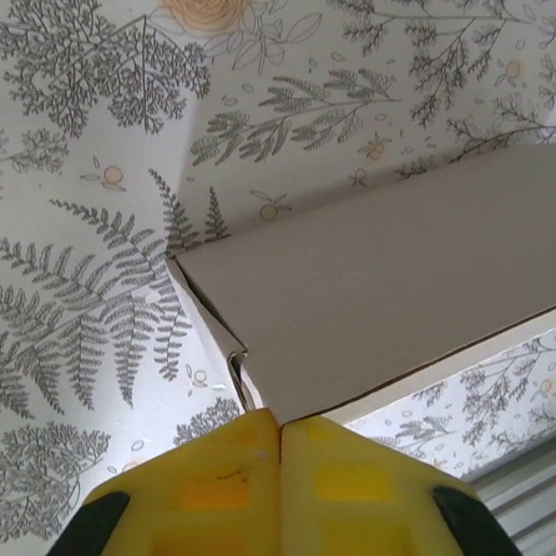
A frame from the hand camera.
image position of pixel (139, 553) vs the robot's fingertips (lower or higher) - lower
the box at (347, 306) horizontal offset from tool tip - 0.7 inches to the right
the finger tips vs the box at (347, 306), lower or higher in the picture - lower
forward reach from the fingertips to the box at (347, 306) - 1.7 inches
